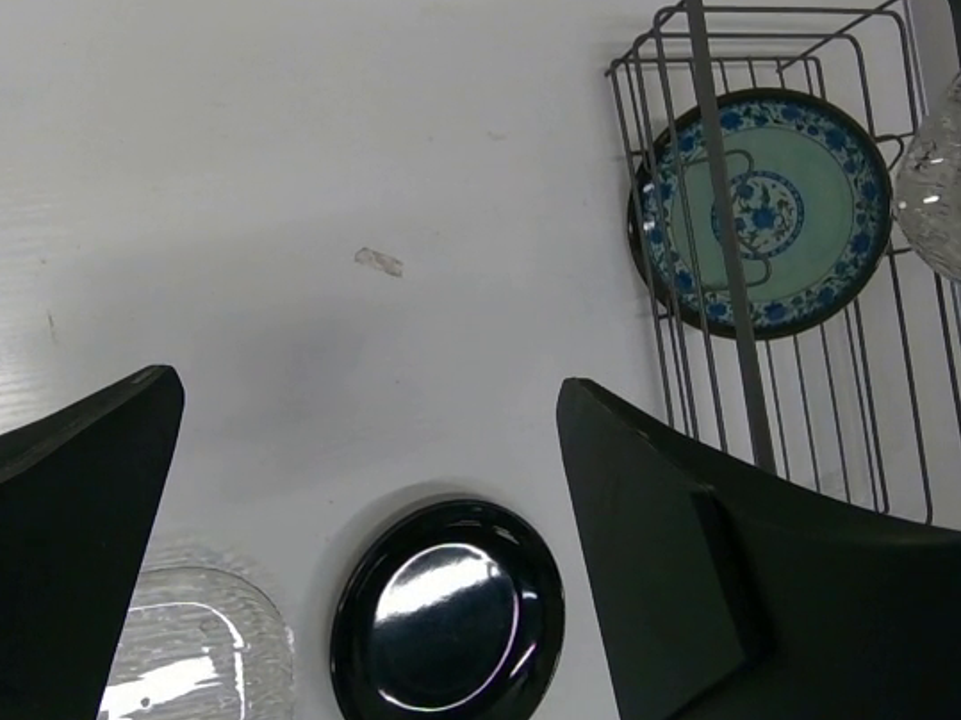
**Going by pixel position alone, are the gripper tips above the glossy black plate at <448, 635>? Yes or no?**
Yes.

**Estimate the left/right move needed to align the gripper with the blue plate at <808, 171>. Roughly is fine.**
Best guess: 24 centimeters right.

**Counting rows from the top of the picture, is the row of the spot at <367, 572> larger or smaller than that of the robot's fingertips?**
The row number is larger for the spot at <367, 572>.

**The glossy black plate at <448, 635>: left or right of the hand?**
Going by the photo, right.

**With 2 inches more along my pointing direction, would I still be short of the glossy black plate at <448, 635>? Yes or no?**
No

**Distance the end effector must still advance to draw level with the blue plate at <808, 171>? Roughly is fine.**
24 centimeters from the fingertips.

